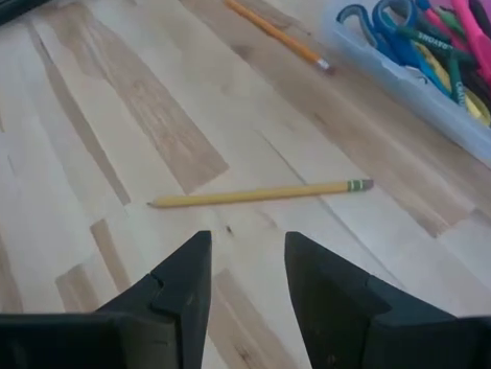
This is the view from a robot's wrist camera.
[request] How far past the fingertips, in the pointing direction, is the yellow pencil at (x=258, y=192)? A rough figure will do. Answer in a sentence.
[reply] The approach depth from the fingertips to the yellow pencil at (x=258, y=192) is about 0.17 m.
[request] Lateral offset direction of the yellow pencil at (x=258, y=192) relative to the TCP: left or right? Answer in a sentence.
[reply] Relative to the gripper, the yellow pencil at (x=258, y=192) is on the right.
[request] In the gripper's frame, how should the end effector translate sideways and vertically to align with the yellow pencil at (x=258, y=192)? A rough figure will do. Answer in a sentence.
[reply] To center the yellow pencil at (x=258, y=192) on the tool axis, the gripper moves 0.03 m to the right and 0.05 m down.
